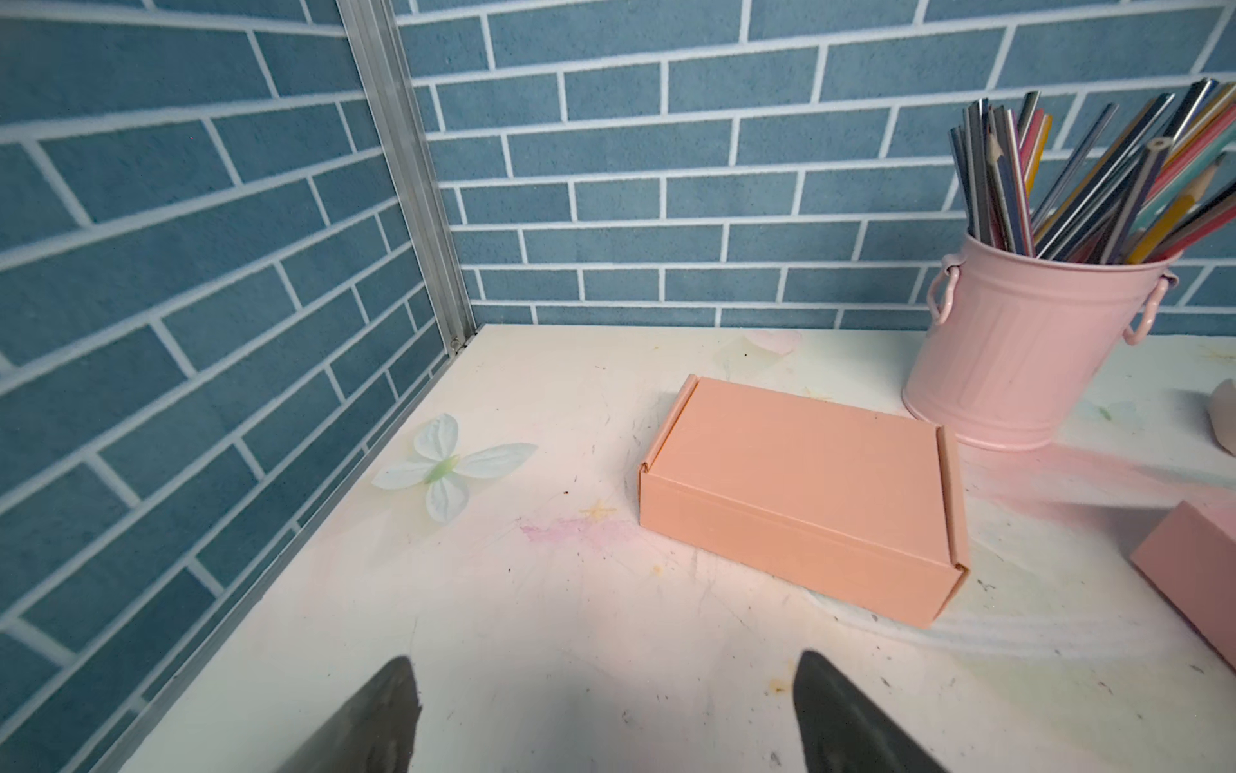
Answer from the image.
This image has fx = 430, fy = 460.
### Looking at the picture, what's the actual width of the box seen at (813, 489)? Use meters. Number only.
0.110

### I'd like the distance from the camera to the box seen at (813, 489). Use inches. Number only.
8.8

